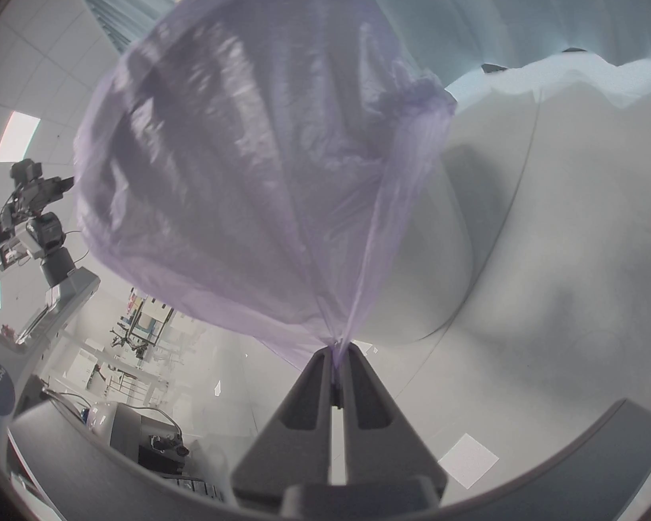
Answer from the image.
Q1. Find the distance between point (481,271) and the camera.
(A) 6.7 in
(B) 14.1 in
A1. (A)

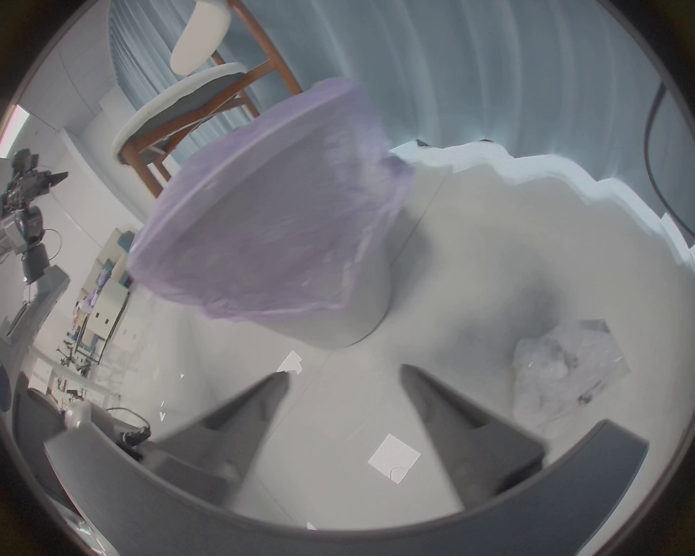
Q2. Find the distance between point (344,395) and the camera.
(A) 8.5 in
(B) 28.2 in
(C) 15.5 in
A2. (A)

